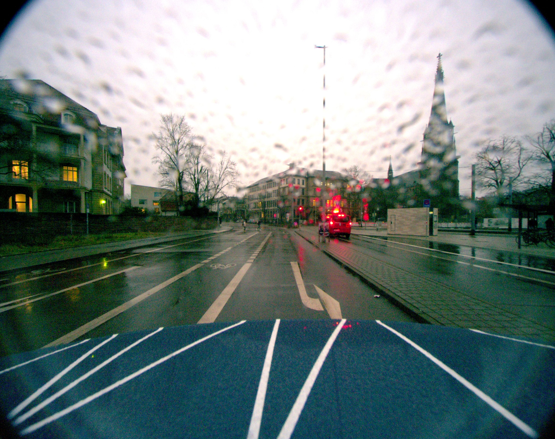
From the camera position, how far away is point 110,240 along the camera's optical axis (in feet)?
49.5

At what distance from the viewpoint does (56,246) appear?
1165 centimetres

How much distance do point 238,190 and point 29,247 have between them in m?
28.8

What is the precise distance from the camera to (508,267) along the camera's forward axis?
280 inches

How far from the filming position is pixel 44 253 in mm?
9785

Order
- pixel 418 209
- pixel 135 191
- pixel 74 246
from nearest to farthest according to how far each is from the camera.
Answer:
pixel 74 246
pixel 418 209
pixel 135 191

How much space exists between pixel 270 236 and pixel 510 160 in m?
61.8

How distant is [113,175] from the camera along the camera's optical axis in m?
40.8

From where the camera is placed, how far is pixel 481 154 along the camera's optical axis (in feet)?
141

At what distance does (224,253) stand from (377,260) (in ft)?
24.0

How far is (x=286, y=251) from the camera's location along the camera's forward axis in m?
10.5

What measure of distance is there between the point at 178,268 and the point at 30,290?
11.6ft

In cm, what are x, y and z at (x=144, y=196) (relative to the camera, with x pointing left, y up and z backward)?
(5306, 981, -7731)

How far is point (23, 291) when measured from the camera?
5.10m

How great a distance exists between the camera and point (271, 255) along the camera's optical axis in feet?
31.1

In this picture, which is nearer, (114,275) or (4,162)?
(114,275)

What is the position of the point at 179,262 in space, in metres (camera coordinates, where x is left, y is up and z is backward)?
(4.19, -1.73, -8.25)

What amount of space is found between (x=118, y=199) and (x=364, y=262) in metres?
51.2

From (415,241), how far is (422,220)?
6.96ft

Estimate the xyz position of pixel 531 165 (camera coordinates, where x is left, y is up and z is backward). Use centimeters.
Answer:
(-5741, 1266, -4418)

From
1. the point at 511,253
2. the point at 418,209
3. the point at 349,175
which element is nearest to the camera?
the point at 511,253

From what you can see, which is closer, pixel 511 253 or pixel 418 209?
pixel 511 253
